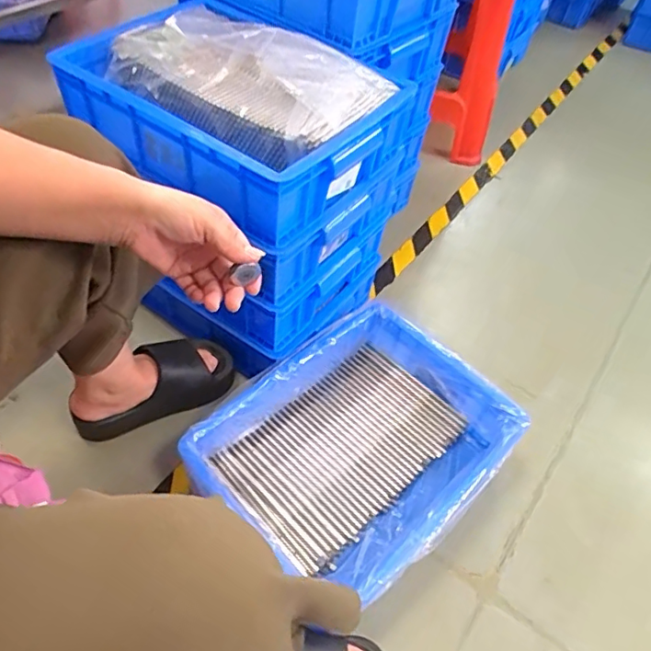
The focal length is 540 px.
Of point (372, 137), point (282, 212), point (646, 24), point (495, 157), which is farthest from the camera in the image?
point (646, 24)

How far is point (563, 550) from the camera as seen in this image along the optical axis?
0.765 metres

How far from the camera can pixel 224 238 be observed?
1.562 ft

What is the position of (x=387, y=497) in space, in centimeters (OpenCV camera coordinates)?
(8.9, 24.8, 78.1)

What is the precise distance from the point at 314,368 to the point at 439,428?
21.2 centimetres

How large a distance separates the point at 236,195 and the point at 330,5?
0.319 meters

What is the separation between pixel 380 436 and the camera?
32.79 inches

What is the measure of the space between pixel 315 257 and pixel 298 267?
0.121 ft

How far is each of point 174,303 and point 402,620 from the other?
0.614 metres

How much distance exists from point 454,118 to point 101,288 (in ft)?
3.397

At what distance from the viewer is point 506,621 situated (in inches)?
27.79

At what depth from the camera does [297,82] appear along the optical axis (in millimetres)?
664

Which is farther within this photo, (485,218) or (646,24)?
(646,24)

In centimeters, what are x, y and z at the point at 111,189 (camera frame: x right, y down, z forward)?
(-17.1, -10.8, 43.3)

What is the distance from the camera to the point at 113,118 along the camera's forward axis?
0.694m

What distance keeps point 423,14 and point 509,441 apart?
656 millimetres

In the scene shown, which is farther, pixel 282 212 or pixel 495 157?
pixel 495 157

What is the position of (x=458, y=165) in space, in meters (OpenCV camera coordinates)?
(0.330, -0.396, 1.377)

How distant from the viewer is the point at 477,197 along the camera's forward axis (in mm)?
1328

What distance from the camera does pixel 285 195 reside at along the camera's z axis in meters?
0.613

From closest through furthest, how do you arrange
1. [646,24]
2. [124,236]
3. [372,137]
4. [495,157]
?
[124,236] < [372,137] < [495,157] < [646,24]

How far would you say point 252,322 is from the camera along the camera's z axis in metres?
0.797

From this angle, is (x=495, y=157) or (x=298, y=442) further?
(x=495, y=157)
